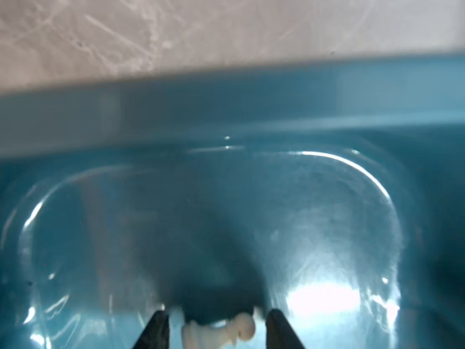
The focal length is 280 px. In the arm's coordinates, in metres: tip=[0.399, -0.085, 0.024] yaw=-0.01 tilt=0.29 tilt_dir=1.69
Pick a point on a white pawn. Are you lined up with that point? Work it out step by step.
White pawn: pixel (209, 339)
Going straight down, the gripper lands at: (216, 317)
Gap right in the image ~ -0.002 m
Gap up in the image ~ -0.007 m
Image right, in the arm's axes = (cos(yaw), sin(yaw)) = (cos(-0.01), sin(-0.01)) = (1.000, -0.010)
Image up, in the arm's axes = (-sin(yaw), cos(yaw)) = (0.010, 1.000)
Move = gap right * image right + gap up * image up = -0.002 * (1.000, -0.010) + (-0.007) * (0.010, 1.000) = (-0.002, -0.007) m
Target = tip + move = (0.399, -0.085) + (-0.002, -0.007) = (0.397, -0.092) m
Length of the move = sqrt((-0.002)**2 + (-0.007)**2) = 0.007 m
Lined up (within 0.02 m)? 0.007 < 0.02, so yes
